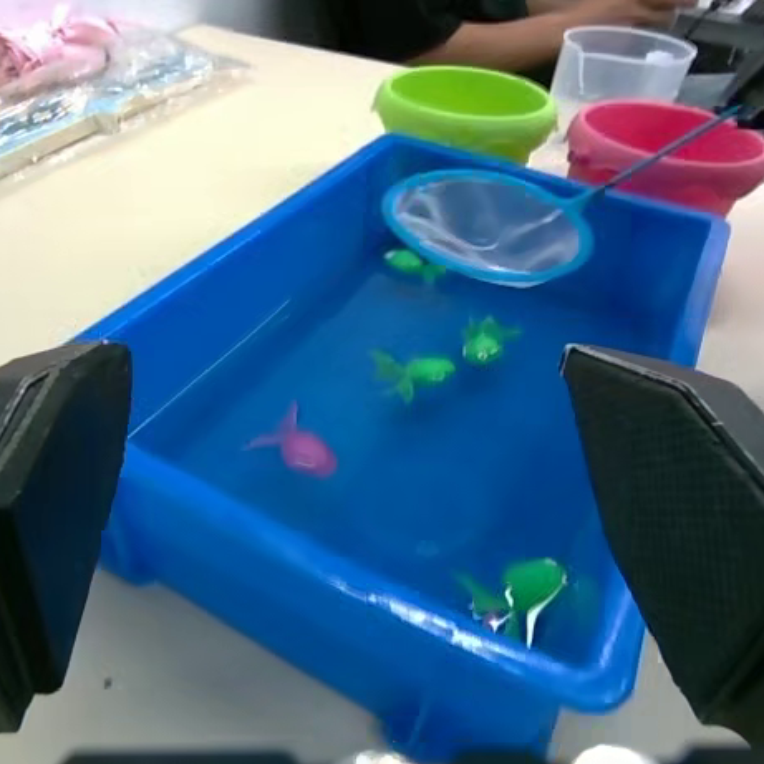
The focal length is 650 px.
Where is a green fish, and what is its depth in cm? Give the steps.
Position in the image: (425, 372)
Opposite edges: (376, 376), (443, 382)
Span in pixels = √((443 − 376)² + (382 − 376)²) = 67 px
Actual span ≈ 3.3 cm
Distance = focal length × actual span / span in pixels = 650 × 3.3 / 67 = 32.0 cm
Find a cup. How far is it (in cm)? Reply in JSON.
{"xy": [430, 111], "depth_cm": 42.3}
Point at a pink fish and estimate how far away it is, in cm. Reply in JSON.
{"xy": [304, 451], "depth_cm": 27.6}
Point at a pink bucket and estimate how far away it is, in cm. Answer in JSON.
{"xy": [713, 173], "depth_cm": 36.5}
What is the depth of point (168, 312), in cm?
26.2
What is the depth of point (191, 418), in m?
0.29
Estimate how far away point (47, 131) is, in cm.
54.7
